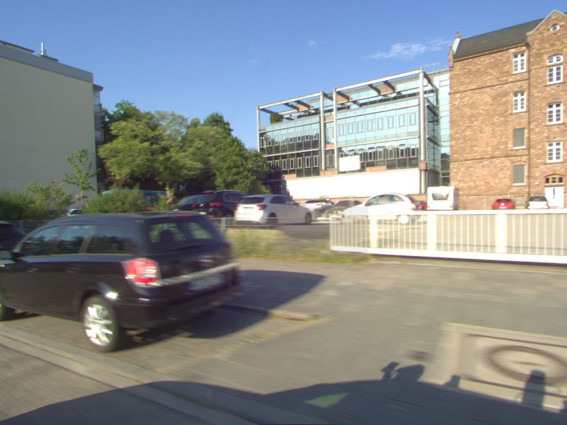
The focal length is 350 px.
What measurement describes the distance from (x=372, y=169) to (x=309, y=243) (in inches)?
1474

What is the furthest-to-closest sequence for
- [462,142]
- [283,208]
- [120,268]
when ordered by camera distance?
[462,142]
[283,208]
[120,268]

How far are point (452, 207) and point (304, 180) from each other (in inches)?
967

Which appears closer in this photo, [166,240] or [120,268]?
[120,268]

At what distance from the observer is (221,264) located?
4.35m

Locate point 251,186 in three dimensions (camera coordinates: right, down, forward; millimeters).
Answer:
(-4385, -3419, 48022)

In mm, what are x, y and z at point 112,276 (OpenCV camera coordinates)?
(-1819, 661, 3785)

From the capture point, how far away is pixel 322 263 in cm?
825

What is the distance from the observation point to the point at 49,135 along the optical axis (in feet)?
116

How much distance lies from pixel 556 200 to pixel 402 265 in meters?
37.0

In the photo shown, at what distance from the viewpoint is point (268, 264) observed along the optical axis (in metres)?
8.78

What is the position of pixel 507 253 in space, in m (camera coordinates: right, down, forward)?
(5.35, 0.94, 8.06)

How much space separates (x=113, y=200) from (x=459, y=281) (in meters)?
14.5

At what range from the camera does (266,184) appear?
197ft

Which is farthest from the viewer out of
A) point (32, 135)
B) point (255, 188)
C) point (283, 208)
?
point (255, 188)

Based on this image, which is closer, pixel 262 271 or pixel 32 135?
pixel 262 271

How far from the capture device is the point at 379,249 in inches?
340

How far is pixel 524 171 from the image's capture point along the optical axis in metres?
36.5

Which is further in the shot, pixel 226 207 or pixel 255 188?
pixel 255 188

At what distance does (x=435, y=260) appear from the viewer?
25.8 feet

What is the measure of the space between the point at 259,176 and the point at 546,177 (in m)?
33.8

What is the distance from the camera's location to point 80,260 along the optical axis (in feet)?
13.5

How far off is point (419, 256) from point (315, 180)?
43.3 metres
